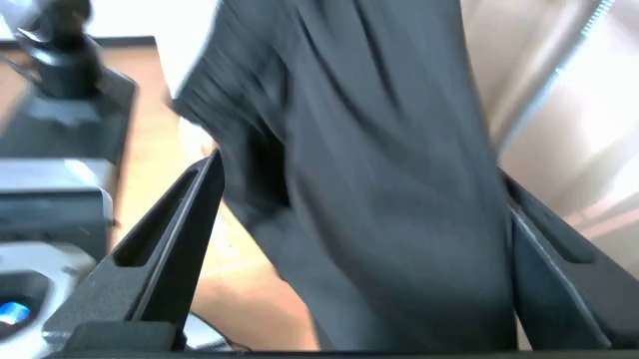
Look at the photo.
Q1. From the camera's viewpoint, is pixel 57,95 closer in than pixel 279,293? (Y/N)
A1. Y

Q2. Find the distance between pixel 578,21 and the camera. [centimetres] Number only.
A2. 53.0

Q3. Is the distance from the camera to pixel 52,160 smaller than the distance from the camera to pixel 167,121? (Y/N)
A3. Y

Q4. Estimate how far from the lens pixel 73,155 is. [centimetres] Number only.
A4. 43.8

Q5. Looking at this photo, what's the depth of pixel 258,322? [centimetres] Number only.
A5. 119.3

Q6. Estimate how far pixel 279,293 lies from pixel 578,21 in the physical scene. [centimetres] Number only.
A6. 118.8

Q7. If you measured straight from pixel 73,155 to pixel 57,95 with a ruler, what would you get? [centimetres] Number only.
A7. 11.0

